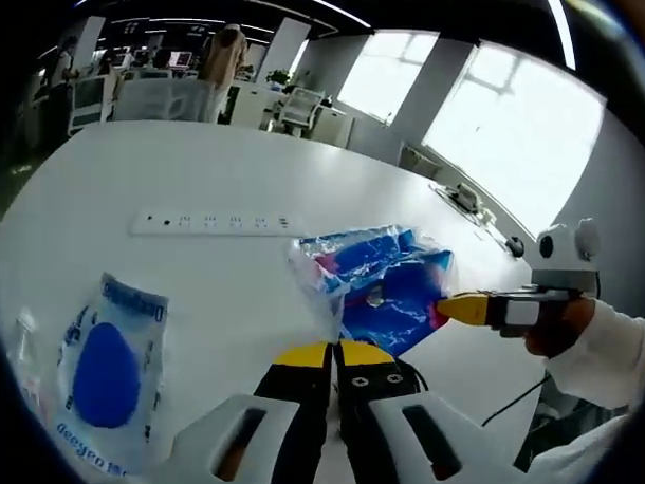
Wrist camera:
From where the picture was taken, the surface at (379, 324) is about 15 centimetres away.
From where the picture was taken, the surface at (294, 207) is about 43 centimetres away.
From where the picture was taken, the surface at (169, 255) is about 24 centimetres away.
